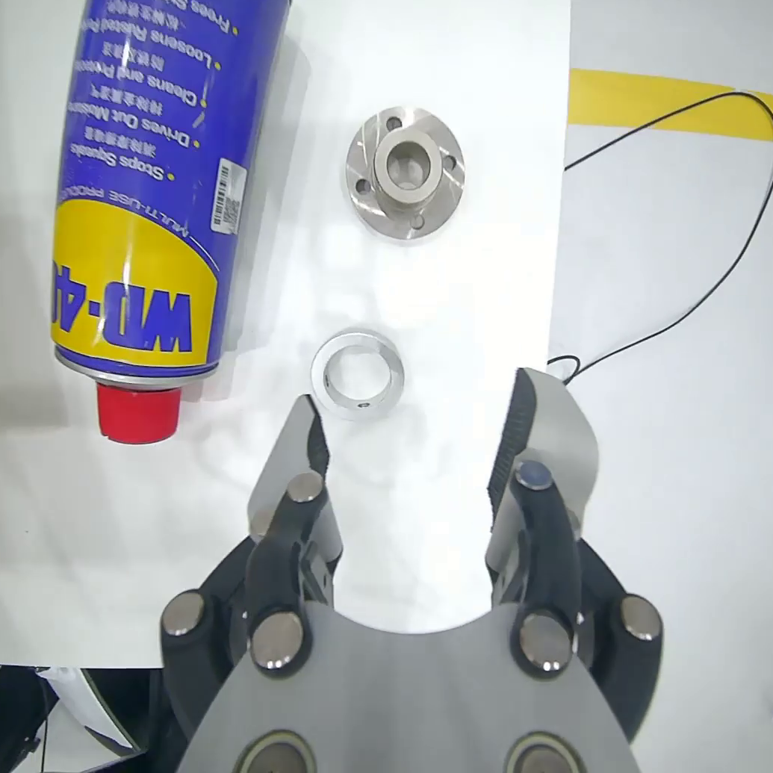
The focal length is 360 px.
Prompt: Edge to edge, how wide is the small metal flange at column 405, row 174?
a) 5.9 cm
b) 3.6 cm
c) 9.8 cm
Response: a) 5.9 cm

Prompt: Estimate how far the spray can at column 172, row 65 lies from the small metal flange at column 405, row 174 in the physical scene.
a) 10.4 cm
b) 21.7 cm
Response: a) 10.4 cm

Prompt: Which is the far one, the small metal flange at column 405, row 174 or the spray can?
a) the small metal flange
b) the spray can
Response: a) the small metal flange

